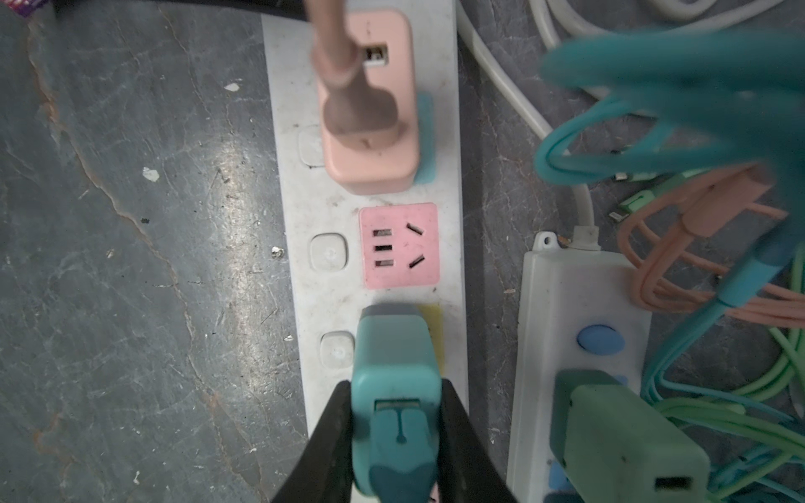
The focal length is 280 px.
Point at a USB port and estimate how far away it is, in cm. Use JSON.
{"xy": [375, 53], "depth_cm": 7.4}
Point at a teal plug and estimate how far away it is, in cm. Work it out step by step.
Position in the image: (395, 371)
Endpoints: (351, 403), (440, 403)
Size in the image = 440 - 351 = 89 px
Actual size ≈ 2.5 cm
Distance from the camera = focal length · actual size / size in the image = 280 · 2.5 / 89 = 7.9 cm
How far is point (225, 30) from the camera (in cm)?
13.8
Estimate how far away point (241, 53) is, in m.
0.140
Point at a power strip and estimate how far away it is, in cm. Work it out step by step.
Position in the image: (320, 208)
Endpoints: (284, 221), (460, 202)
Size in the image = √((460 - 284)² + (221 - 202)²) = 177 px
Actual size ≈ 7.7 cm
Distance from the camera = focal length · actual size / size in the image = 280 · 7.7 / 177 = 12.2 cm
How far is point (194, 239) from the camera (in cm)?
15.0
